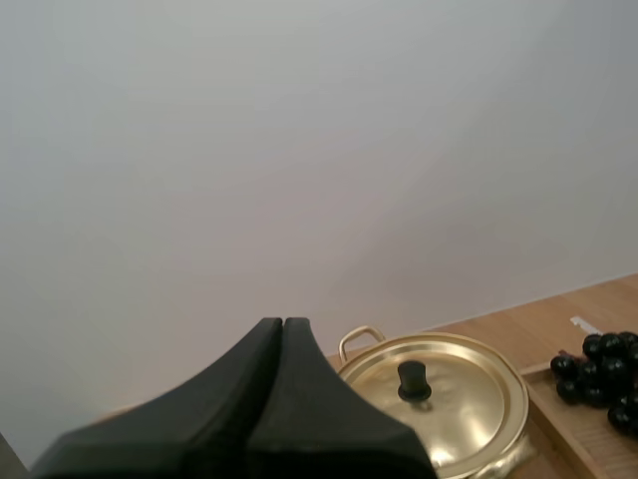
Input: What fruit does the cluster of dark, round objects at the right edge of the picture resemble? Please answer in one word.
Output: Grapes
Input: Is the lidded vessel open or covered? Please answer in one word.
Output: Covered
Input: How far is it from the pot seen at [439, 404] over to the surface at [622, 79]? Use mm.
Output: About 447 millimetres.
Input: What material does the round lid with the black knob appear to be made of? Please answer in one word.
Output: Metal
